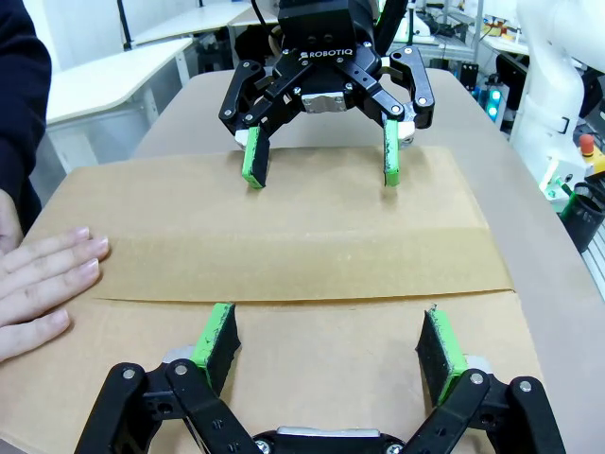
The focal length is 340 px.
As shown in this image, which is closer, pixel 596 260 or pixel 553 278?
pixel 553 278

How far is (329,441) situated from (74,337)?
0.511ft

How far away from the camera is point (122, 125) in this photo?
1.035 m

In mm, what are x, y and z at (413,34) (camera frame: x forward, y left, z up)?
(1318, -500, 892)

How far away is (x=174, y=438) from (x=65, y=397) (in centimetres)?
6.5

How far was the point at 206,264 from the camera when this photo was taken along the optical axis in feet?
0.641

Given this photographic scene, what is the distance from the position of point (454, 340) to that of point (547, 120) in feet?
1.866

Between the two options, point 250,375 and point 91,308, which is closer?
point 250,375

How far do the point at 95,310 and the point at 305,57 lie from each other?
221mm

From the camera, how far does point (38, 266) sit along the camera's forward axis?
0.582ft

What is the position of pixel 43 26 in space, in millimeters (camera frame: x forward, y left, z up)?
(960, 1115, 884)

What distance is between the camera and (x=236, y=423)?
0.075m

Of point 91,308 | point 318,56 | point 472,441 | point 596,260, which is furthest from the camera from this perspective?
point 596,260

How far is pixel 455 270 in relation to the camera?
16.8 cm

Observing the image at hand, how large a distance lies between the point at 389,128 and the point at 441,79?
1.789 feet

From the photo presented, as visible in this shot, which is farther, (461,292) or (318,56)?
(318,56)

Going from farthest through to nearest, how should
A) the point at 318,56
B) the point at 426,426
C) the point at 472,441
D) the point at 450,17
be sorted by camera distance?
1. the point at 450,17
2. the point at 318,56
3. the point at 472,441
4. the point at 426,426

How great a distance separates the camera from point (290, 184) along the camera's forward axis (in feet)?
0.783

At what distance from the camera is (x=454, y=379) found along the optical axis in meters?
0.098

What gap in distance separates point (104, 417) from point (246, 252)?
5.33 inches

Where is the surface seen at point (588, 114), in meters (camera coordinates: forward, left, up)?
(1.151, -1.359, 0.557)

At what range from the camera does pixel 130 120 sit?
3.363 ft

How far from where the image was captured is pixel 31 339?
14.8 centimetres
